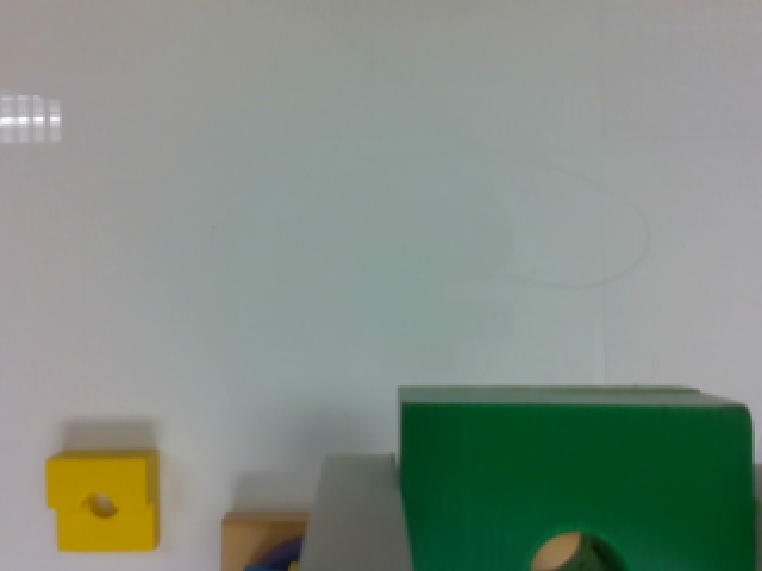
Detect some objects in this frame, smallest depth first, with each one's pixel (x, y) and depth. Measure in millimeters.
1. wooden block: [246, 536], 353 mm
2. yellow block: [108, 500], 369 mm

